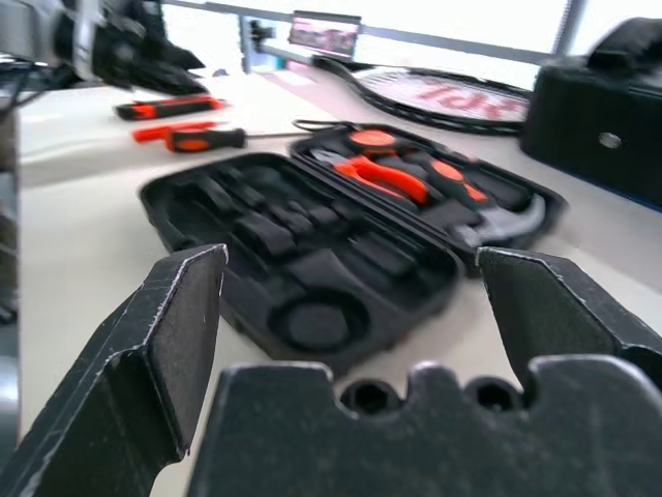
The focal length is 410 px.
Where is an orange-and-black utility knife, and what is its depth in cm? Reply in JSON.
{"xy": [139, 111], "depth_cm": 54.4}
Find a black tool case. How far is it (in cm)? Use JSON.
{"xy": [334, 271], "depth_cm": 26.0}
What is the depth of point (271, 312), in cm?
23.2
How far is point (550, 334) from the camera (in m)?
0.07
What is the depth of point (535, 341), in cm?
7.8
